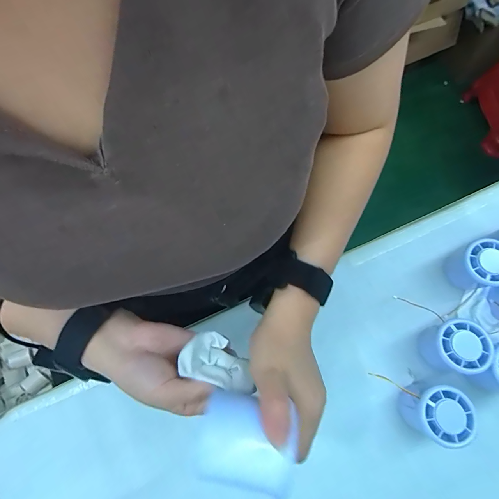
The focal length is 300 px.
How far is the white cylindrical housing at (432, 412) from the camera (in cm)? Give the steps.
Opposite edges: (401, 390), (474, 436)
Physical span ≈ 9.4 cm
Span in pixels = √((474 - 401)² + (436 - 390)²) = 86 px
Distance from the camera = focal length · physical span / span in pixels = 300 · 9.4 / 86 = 32.8 cm
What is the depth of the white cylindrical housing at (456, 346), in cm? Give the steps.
Opposite edges: (418, 346), (494, 346)
Physical span ≈ 8.7 cm
Span in pixels = 494 - 418 = 76 px
Distance from the camera = focal length · physical span / span in pixels = 300 · 8.7 / 76 = 34.3 cm
